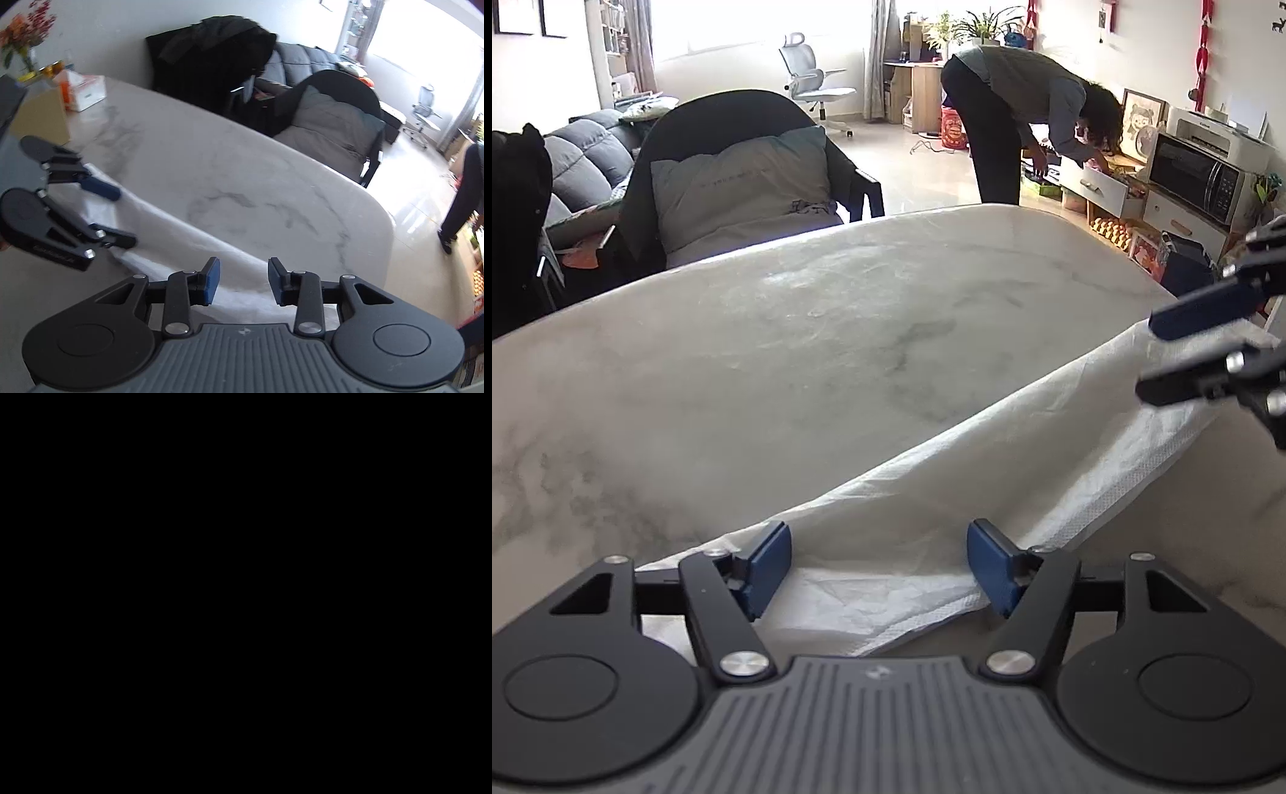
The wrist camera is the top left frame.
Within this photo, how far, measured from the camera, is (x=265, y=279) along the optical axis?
202 mm

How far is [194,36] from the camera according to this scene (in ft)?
2.81

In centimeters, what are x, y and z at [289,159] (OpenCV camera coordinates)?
(7.4, -8.0, 35.3)

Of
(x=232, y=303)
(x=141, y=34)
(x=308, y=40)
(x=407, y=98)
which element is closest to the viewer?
(x=232, y=303)

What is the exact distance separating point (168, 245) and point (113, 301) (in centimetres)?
14.0

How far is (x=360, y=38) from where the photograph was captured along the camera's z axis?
114.30 inches

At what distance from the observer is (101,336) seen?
4.6cm

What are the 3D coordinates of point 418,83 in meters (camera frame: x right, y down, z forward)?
(3.128, -2.246, 2.650)

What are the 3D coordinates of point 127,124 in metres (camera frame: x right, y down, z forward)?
(-0.223, -0.162, 0.370)

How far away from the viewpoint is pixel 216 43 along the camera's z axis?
841 millimetres

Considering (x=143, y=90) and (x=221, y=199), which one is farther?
(x=143, y=90)

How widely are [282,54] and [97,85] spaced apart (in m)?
1.72

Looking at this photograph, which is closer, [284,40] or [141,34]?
[141,34]

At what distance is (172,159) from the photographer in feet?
1.02

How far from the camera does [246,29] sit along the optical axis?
835 millimetres

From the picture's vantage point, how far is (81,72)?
0.67 meters

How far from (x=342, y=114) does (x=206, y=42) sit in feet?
2.30

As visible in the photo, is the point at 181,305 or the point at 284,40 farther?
the point at 284,40

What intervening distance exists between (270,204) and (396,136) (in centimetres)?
305.1

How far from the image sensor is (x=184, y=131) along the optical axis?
0.37 meters

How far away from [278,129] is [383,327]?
102.7cm

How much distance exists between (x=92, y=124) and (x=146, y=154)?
190mm

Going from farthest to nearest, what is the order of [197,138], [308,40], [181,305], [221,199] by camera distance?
[308,40], [197,138], [221,199], [181,305]
